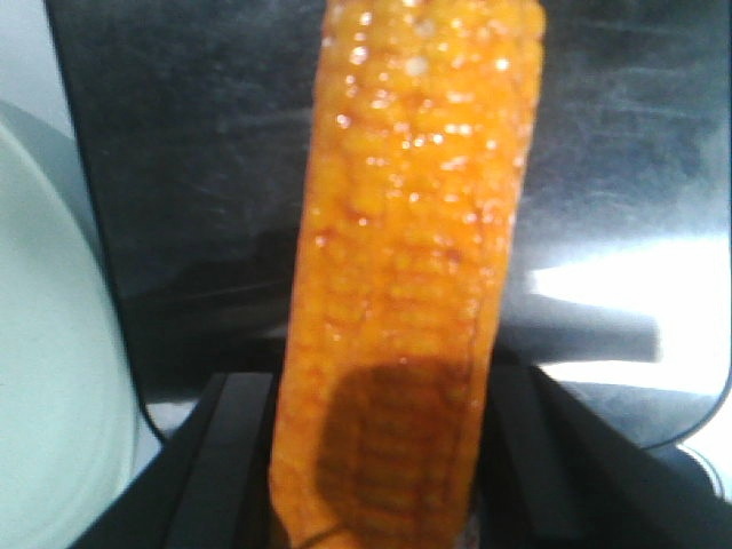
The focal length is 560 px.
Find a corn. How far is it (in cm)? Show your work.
Pixel: (428, 82)
Endpoints: (298, 260), (502, 284)
Apparent size = √((502 − 298)² + (284 − 260)²) = 205 px
Real size ≈ 3.2 cm
Distance = focal length × real size ÷ apparent size = 560 × 3.2 ÷ 205 = 8.7 cm
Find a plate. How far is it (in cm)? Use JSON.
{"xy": [66, 395], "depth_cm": 17.3}
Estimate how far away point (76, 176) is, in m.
0.150
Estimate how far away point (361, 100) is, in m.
0.083
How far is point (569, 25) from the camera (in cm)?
11.0
